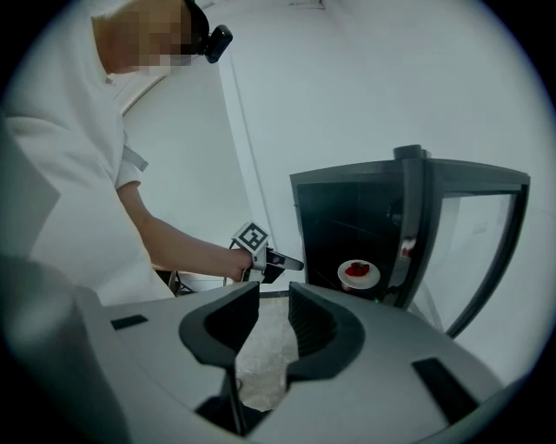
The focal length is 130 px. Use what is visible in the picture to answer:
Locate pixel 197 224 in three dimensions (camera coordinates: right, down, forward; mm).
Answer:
(-743, 35, 1109)

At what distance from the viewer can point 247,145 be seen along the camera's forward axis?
0.771m

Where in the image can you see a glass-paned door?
(478, 252)

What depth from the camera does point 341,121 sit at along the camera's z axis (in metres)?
0.661

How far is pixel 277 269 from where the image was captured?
33.5 cm

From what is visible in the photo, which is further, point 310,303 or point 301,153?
point 301,153

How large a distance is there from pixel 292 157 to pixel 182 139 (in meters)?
0.947

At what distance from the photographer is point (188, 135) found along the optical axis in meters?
0.844

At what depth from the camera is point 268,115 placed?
0.698 m

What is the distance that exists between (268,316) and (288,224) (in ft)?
2.690

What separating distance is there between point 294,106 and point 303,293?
96.3 centimetres

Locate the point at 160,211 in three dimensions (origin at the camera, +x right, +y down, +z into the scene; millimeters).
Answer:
(-1249, -99, 1122)

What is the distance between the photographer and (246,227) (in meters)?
0.302

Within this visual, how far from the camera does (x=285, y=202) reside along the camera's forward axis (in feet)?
2.857

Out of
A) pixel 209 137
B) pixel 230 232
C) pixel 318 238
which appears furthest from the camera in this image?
pixel 230 232

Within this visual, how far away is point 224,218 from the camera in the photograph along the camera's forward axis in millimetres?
1054

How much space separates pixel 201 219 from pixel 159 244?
0.973m

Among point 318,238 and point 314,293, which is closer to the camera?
point 314,293
